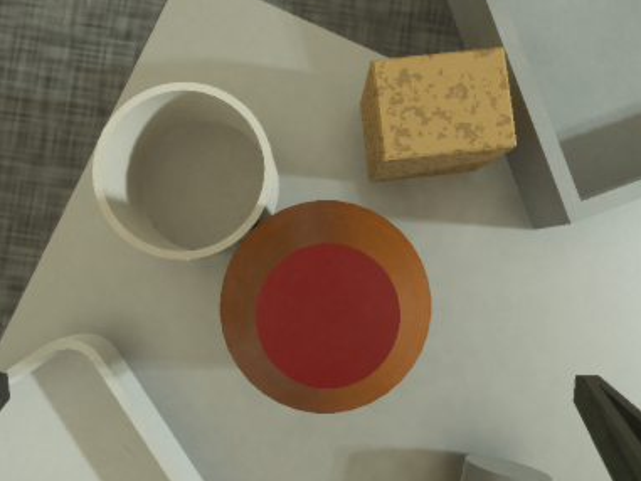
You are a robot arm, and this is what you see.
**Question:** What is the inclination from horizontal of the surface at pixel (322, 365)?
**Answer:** 0 degrees

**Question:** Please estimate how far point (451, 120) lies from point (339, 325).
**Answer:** 3.7 inches

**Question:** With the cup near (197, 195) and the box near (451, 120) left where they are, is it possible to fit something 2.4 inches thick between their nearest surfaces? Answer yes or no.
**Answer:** no

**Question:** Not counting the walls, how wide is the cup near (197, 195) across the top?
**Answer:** 1.9 inches

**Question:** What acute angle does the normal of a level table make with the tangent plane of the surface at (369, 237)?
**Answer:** 28 degrees

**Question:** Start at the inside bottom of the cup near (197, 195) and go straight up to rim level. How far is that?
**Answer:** 2.1 inches

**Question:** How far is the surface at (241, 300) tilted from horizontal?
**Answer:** 62 degrees

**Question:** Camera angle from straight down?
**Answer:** 2 degrees

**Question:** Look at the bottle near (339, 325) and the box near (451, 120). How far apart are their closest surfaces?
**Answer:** 0.7 inches

